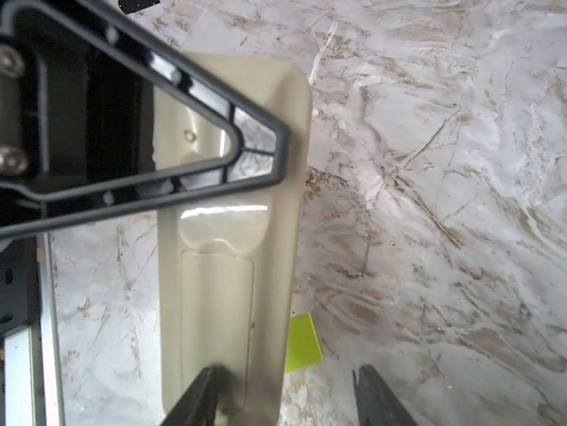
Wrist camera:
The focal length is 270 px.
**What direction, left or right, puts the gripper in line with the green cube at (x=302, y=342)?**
I'm going with right.

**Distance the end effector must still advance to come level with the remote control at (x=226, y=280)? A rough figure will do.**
The remote control at (x=226, y=280) is 1 cm ahead.

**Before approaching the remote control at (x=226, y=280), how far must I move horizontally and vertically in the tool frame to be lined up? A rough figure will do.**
You'd move 2 cm to the left and 3 cm up.

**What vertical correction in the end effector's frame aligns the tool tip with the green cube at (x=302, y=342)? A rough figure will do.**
The up/down move of the end effector in its own frame that lines it up with the green cube at (x=302, y=342) is 6 cm down.

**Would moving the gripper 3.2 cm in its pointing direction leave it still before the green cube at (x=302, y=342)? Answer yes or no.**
Yes.

